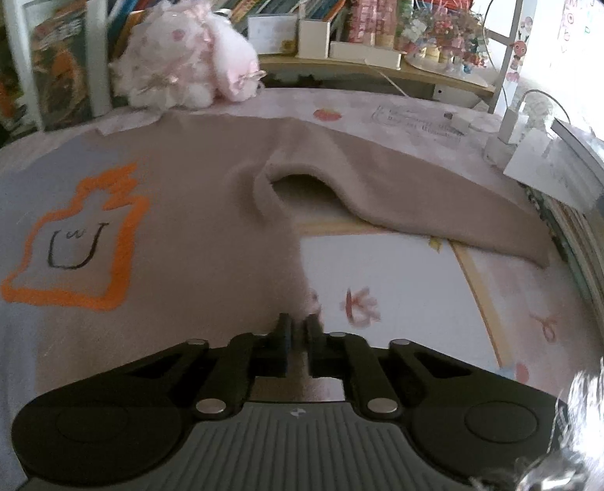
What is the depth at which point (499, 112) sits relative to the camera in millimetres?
443

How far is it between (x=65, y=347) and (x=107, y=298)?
0.158ft

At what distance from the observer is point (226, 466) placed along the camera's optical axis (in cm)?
3.8

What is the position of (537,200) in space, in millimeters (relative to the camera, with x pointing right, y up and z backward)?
(286, 56, -266)

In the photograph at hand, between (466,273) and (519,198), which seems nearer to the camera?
(466,273)

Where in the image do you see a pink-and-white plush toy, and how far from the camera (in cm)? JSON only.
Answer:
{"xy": [184, 57], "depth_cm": 30.6}

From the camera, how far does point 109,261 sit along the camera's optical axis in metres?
0.187

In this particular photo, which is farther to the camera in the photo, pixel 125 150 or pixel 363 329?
pixel 125 150

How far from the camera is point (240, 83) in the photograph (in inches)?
13.54

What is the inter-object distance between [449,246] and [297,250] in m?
0.132

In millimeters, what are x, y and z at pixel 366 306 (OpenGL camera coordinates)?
(42, -39, -184)

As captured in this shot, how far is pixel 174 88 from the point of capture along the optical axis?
13.27 inches

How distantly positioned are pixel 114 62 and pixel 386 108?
46.1 centimetres

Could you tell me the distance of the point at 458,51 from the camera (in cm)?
40.1

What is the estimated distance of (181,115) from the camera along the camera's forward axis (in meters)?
0.329

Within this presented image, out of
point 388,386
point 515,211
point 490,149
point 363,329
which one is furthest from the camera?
point 490,149

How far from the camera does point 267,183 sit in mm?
219

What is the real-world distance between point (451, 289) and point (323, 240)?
10.4 centimetres
